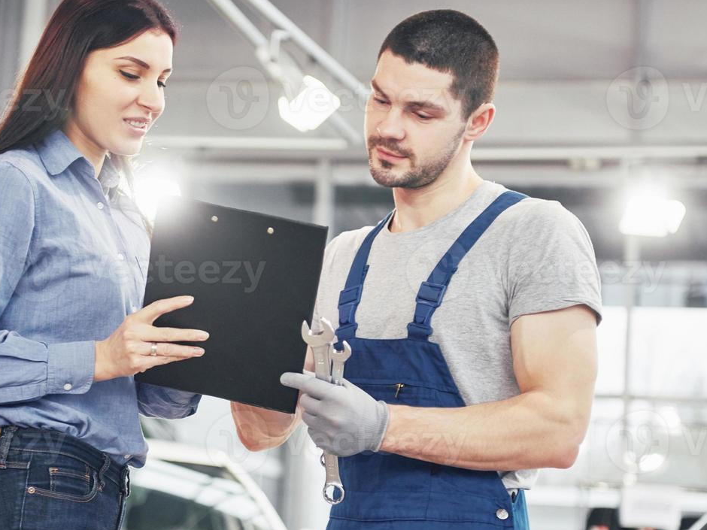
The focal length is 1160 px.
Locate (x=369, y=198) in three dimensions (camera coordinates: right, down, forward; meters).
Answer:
(0.11, -0.48, 8.30)

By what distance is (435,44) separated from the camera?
190 centimetres

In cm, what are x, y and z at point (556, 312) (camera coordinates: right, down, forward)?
(29, 7, 169)

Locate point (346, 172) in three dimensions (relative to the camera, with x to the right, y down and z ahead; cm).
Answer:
(-5, -67, 838)

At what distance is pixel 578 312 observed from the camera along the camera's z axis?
5.57 ft

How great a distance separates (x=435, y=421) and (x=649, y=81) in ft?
22.8

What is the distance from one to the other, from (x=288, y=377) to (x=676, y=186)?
690 centimetres

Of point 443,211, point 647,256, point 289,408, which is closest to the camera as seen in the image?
point 289,408

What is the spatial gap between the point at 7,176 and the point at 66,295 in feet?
0.62

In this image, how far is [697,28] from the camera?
8.17 m

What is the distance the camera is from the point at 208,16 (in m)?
8.59

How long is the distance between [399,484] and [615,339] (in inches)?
251

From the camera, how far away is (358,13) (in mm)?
8446

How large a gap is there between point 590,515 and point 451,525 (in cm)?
521

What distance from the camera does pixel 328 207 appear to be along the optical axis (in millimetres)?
8289

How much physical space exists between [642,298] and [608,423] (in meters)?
0.89

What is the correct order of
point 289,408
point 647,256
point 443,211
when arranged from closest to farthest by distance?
point 289,408 < point 443,211 < point 647,256

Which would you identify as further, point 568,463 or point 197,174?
point 197,174

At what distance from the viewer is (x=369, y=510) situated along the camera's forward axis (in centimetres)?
173

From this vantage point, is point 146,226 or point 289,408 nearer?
point 289,408

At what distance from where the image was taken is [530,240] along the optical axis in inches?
68.9

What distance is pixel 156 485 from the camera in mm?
4209

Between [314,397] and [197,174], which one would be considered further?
[197,174]
